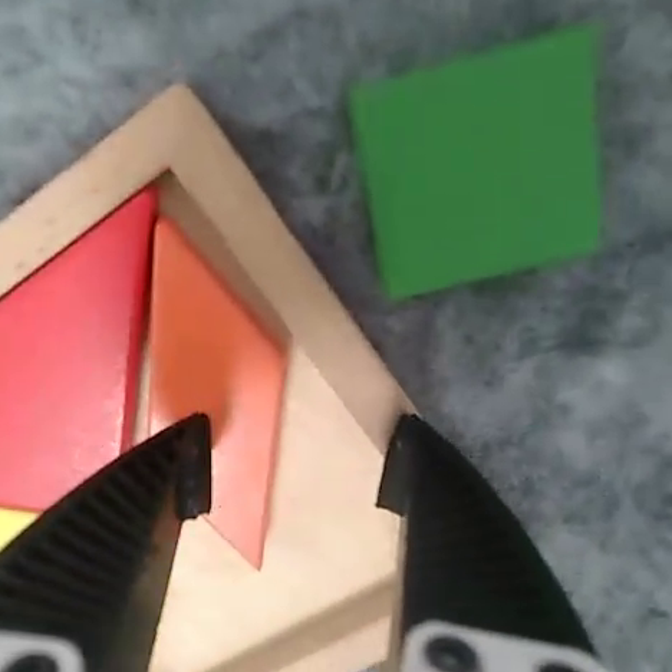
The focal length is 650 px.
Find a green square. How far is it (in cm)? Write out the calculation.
Pixel: (478, 150)
Edges: (465, 59), (515, 269)
Size in the image = √((515 − 465)² + (269 − 59)²) = 216 px
Real size ≈ 3.5 cm
Distance = focal length × real size ÷ size in the image = 650 × 3.5 ÷ 216 = 10.5 cm
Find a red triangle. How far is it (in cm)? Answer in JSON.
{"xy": [19, 408], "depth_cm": 12.7}
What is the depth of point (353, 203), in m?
0.116
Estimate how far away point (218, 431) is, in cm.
12.9
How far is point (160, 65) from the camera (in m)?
0.110
